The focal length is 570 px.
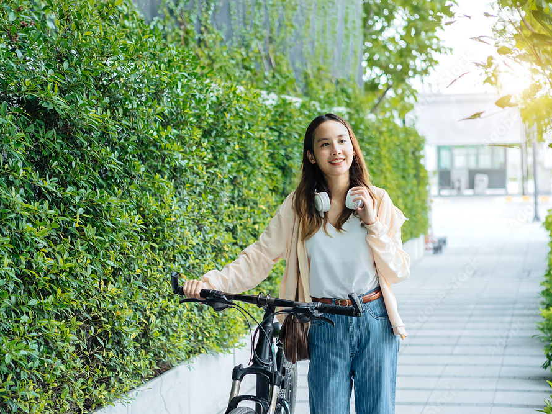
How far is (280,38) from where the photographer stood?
22.9 ft

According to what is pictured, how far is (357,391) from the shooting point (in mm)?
2212

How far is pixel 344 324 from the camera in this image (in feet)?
7.11

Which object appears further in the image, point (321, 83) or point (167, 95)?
point (321, 83)

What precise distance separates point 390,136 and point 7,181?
8.56 metres

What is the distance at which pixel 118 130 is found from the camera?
301cm

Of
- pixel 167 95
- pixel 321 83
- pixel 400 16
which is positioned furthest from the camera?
pixel 400 16

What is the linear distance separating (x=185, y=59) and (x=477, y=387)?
129 inches

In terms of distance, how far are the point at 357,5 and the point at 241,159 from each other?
731cm

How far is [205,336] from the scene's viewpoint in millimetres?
3910

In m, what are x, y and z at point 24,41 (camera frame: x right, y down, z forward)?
(-1.08, -0.71, 2.43)

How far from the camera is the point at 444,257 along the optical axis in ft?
40.5

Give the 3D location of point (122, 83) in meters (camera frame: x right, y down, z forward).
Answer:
(-0.81, -0.65, 2.97)

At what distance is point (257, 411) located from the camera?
2124 millimetres

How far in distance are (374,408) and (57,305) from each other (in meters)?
1.41

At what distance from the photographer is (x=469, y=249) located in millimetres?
13345

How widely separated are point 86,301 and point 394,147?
8.40m

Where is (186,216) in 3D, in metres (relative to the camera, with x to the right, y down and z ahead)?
(-0.56, 0.06, 3.55)

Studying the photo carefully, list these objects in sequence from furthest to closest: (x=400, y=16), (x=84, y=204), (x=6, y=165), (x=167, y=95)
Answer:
(x=400, y=16)
(x=167, y=95)
(x=84, y=204)
(x=6, y=165)

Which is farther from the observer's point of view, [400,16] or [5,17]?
[400,16]

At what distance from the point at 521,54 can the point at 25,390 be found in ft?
7.44

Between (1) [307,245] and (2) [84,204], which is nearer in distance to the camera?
(1) [307,245]

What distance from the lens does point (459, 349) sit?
18.2 ft
